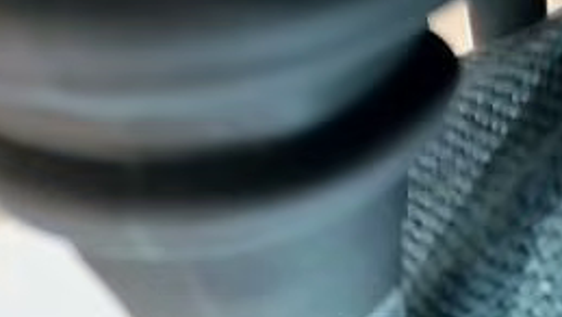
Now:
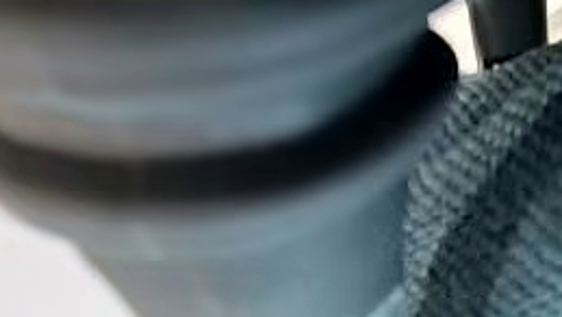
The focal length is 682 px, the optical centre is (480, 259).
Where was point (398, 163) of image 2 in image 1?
on the gripper
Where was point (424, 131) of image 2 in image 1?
on the gripper
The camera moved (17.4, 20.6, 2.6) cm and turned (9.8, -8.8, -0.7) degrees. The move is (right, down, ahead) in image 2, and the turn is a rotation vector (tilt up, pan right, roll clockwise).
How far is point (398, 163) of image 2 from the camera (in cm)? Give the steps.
Same point in image 1: it moves with the camera, so can't triangulate
Depth by eye: about 6.2 cm
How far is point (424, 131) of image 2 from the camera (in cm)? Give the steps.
Same point in image 1: it moves with the camera, so can't triangulate
Depth by eye: about 6.3 cm
